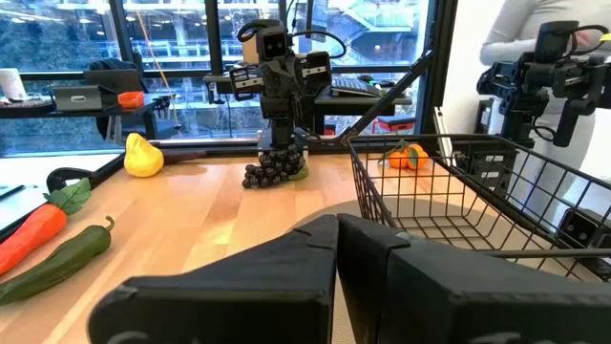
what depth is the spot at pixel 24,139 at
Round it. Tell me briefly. Maybe 8 ft.
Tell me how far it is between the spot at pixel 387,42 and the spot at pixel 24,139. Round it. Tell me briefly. Around 10 ft, point to point.
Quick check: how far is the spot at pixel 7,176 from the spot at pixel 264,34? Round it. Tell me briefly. About 2 ft, straight-line.
